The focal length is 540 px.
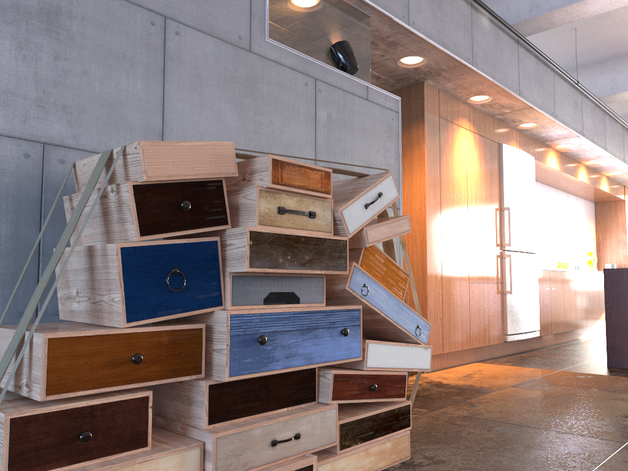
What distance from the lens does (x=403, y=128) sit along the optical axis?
5233 mm

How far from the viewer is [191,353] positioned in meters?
1.74

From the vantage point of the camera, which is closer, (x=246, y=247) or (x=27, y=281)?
(x=246, y=247)

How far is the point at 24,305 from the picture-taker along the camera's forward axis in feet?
6.56

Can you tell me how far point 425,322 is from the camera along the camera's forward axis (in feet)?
8.79

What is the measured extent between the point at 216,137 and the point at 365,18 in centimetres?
177

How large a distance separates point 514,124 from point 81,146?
543cm

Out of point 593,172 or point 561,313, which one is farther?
point 593,172

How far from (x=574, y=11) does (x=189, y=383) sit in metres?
5.27

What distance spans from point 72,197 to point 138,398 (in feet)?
2.46

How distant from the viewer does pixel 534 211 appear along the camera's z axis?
6834mm

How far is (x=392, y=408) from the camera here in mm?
2413

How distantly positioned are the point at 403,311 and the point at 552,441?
1043 millimetres

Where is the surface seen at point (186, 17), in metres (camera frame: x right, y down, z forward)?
(-0.72, -1.10, 2.59)

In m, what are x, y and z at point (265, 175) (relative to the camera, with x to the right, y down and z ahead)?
(-0.25, -0.25, 1.90)

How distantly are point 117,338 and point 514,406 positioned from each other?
2791 millimetres

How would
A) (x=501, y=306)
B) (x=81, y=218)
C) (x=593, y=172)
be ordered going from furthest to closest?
(x=593, y=172)
(x=501, y=306)
(x=81, y=218)

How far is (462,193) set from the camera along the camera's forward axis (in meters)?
5.55

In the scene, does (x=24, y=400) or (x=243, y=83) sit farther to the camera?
(x=243, y=83)

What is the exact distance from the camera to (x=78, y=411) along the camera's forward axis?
147cm

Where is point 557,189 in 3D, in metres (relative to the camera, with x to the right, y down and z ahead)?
(3.73, -0.97, 9.19)

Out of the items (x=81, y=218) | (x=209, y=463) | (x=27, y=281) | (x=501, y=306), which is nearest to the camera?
(x=209, y=463)

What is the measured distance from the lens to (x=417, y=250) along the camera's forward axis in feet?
16.6
